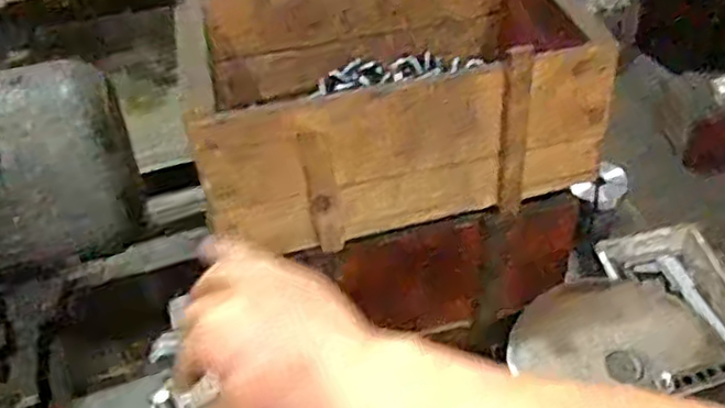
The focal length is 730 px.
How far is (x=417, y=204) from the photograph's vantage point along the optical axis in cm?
65.7

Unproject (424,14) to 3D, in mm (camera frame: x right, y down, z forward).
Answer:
(68, -209, 792)

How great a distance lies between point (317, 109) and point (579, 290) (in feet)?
0.972

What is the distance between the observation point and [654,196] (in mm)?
2313

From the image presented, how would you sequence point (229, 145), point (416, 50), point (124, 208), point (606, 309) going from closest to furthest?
point (229, 145), point (606, 309), point (124, 208), point (416, 50)

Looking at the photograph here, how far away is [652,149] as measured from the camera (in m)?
2.261

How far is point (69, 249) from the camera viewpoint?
2.315 feet

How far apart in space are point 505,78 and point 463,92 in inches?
1.42

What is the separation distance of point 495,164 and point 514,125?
0.041m

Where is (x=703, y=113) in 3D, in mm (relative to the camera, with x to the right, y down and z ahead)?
(1047, -277, 2124)

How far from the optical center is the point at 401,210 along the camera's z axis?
2.166 feet

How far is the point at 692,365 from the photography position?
0.567 m

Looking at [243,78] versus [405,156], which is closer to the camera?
[405,156]

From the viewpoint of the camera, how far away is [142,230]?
751 millimetres

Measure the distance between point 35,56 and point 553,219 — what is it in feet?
3.402

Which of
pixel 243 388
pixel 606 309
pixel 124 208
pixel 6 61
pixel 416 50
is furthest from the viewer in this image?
pixel 6 61

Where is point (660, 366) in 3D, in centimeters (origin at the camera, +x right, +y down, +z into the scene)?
(24.4, 13.4, 57.6)

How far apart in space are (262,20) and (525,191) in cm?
32.6

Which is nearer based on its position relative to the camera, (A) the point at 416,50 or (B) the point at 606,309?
(B) the point at 606,309

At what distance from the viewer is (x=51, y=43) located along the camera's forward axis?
1368 mm

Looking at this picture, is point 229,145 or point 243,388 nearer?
point 243,388

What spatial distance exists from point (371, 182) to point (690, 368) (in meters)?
0.304

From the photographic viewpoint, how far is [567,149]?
2.130ft
